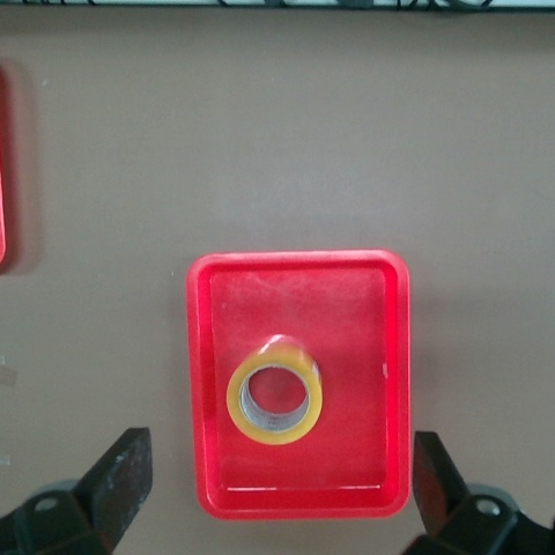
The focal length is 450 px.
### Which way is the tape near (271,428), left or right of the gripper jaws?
left

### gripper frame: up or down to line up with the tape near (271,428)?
down

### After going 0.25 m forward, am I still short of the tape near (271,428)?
yes

